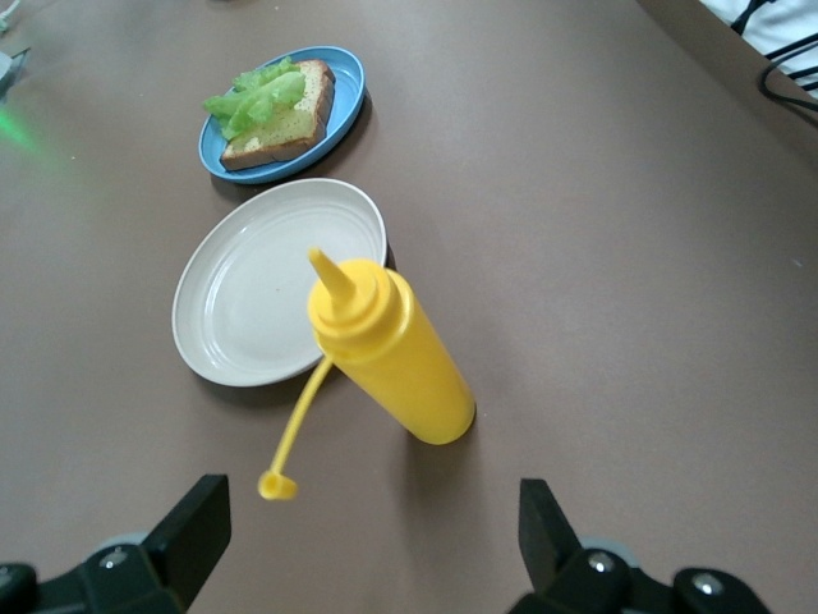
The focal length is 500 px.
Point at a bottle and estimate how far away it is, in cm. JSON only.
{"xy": [373, 329], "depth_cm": 19.7}
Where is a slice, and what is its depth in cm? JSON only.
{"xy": [297, 128], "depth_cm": 50.1}
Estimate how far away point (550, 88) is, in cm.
44.4
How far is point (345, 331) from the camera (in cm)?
19.7
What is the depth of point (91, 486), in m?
0.391
